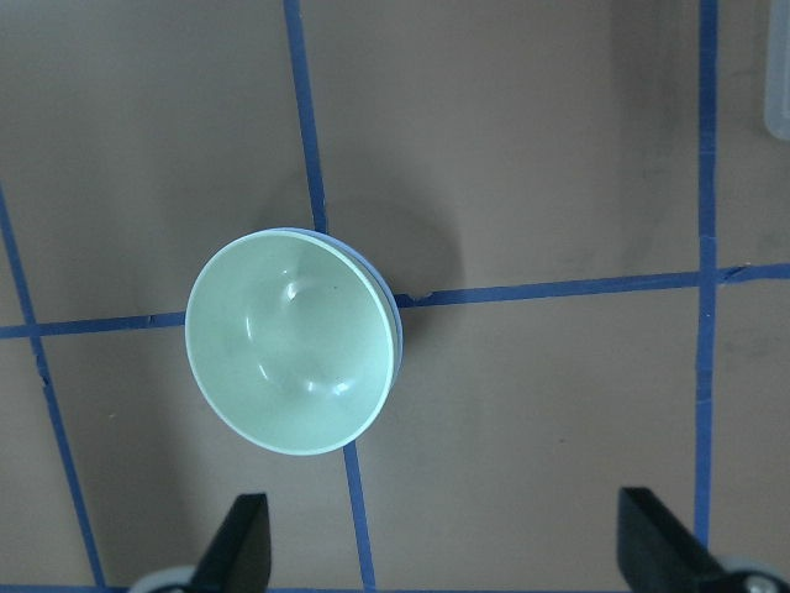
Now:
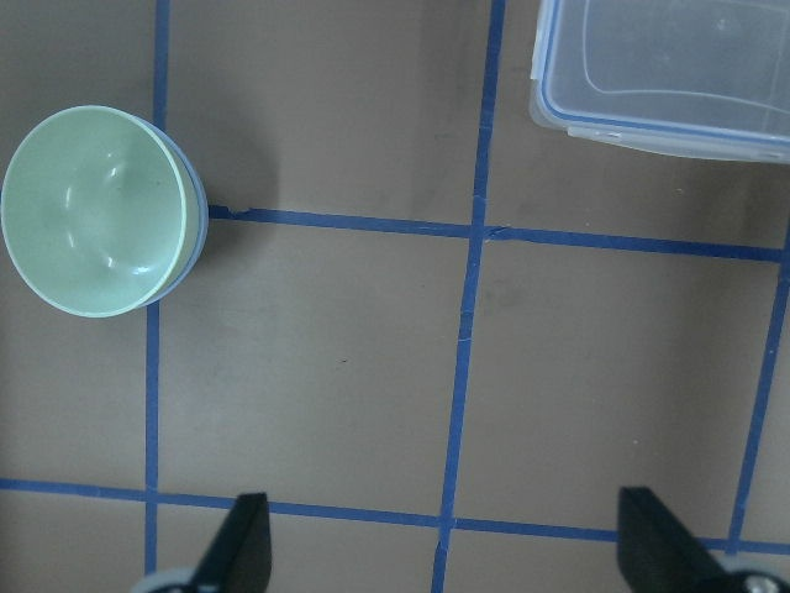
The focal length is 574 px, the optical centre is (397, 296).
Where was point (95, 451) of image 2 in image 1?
[307, 556]
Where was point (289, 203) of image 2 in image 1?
[476, 279]
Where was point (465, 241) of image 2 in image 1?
[695, 290]
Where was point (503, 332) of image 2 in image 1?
[751, 387]
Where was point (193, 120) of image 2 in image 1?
[355, 206]
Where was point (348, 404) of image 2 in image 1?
[572, 485]
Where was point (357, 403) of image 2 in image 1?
[582, 483]
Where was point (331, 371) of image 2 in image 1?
[548, 452]
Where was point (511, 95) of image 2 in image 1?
[737, 108]
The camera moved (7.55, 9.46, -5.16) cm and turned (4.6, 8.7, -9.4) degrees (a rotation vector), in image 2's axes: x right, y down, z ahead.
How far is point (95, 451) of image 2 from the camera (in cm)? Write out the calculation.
Match in image 1: (307, 556)
Lens distortion: small
Without the rotation = (307, 556) rotated by (-4.6, -8.7, 9.4) degrees = (160, 599)
Shift in y = 599 − 451 = 148 px
Pixels from centre = 599 − 296 = 303 px
Depth = (focal length × move down − pixels from centre × move ahead) / shift = (574 × 9.46 − 303 × (-5.16)) / 148 = (5430.04 − (-1563.48)) / 148 = 6993.52 / 148 = 47.3 cm
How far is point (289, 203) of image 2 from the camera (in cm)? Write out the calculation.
Match in image 1: (476, 279)
Lens distortion: small
Without the rotation = (476, 279) rotated by (-4.6, -8.7, 9.4) degrees = (387, 331)
Shift in y = 331 − 203 = 128 px
Pixels from centre = 331 − 296 = 35 px
Depth = (focal length × move down − pixels from centre × move ahead) / shift = (574 × 9.46 − 35 × (-5.16)) / 128 = (5430.04 − (-180.6)) / 128 = 5610.64 / 128 = 43.8 cm
